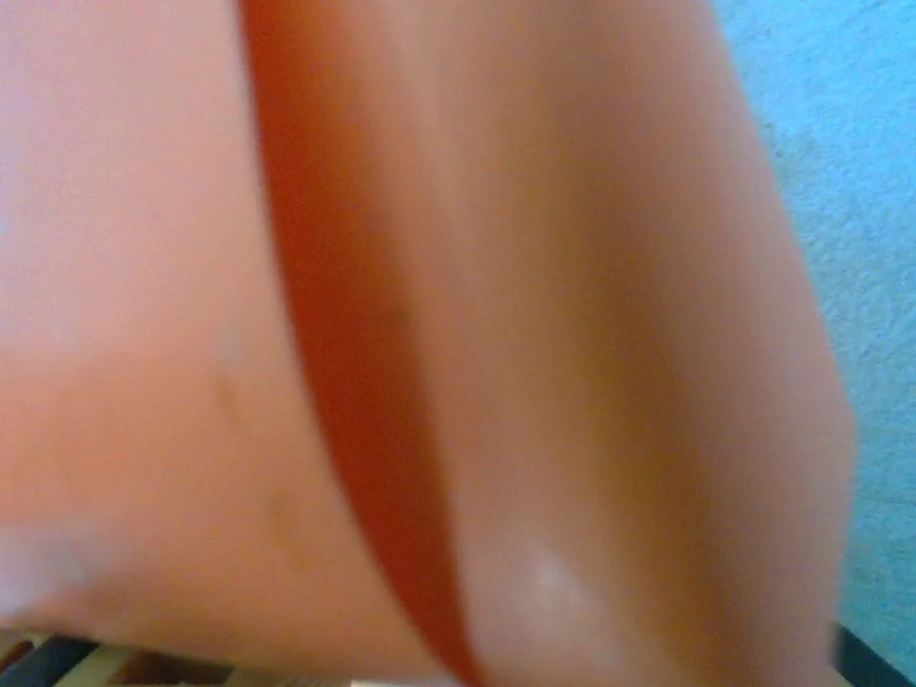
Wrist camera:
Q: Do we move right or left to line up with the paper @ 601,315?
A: It's right for the paper @ 601,315.
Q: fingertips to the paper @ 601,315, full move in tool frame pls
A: Shift 0.8 inches to the right, 1.5 inches up and 0.3 inches forward.
